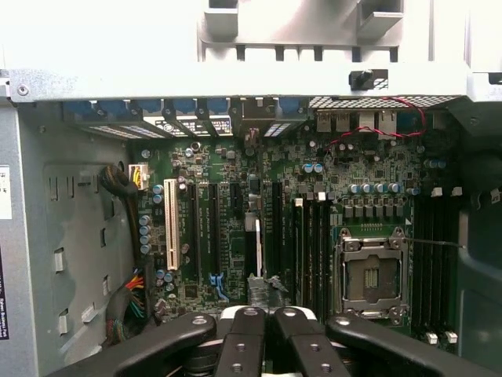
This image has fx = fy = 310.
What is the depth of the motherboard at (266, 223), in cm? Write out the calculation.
Real size ≈ 27.3 cm
Opposite edges: (140, 223), (414, 223)
Size in pixels = 414 − 140 = 274 px
Depth = focal length × real size / size in pixels = 310 × 27.3 / 274 = 30.9 cm
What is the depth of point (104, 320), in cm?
23.8
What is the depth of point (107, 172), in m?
0.236
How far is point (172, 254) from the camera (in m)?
0.293
